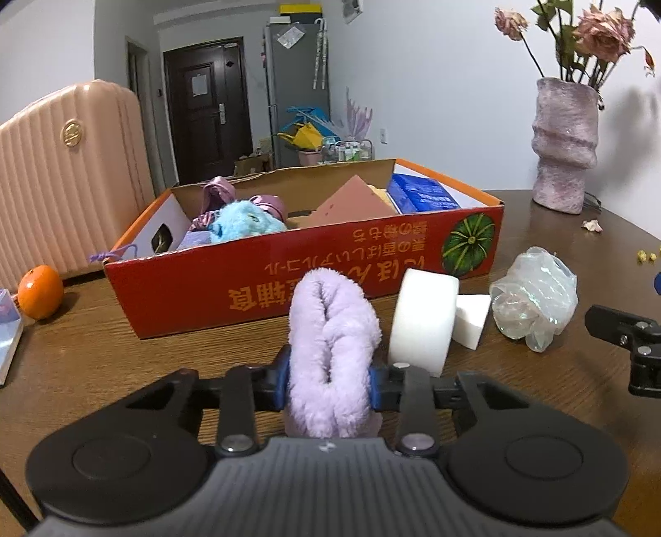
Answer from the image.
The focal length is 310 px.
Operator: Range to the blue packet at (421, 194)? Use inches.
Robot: Somewhere near 10.0 inches.
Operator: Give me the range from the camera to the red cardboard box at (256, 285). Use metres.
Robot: Around 0.215 metres.
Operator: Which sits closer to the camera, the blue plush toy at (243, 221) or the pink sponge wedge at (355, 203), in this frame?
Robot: The blue plush toy is closer to the camera.
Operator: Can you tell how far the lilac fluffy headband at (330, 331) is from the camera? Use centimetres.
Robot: Depth: 13.3 centimetres.
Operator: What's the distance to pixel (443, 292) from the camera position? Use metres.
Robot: About 0.151 metres.
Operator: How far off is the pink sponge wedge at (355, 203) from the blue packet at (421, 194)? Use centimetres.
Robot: Just about 6.1 centimetres.
